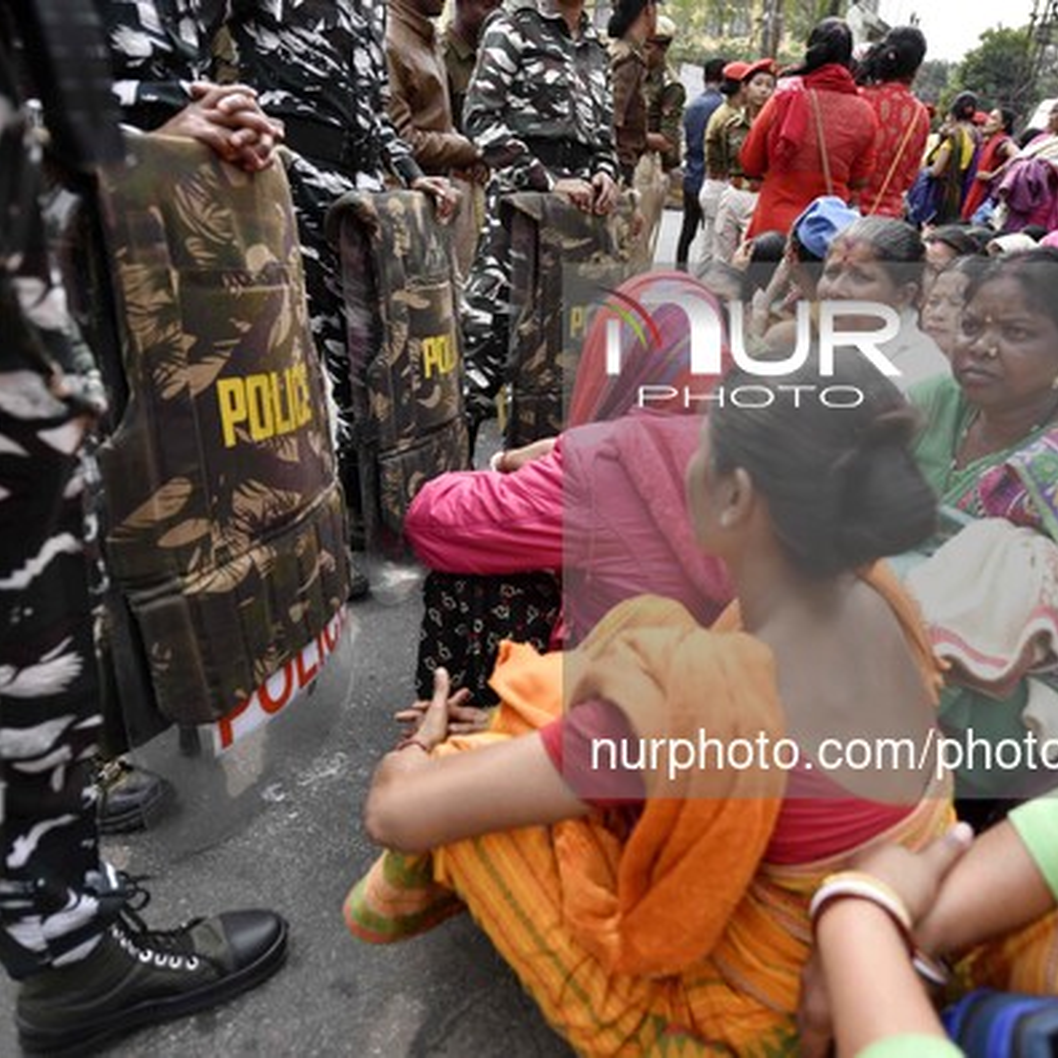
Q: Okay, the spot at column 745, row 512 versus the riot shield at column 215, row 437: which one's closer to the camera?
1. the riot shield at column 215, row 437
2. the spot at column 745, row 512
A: 2
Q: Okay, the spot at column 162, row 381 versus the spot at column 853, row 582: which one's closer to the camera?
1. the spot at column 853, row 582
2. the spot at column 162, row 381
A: 1
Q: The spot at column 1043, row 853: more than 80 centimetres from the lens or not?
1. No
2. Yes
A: 2
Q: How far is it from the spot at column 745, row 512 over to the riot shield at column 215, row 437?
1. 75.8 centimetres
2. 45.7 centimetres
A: 1
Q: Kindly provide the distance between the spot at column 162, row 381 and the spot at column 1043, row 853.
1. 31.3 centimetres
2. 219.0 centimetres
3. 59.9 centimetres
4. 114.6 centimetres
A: 4
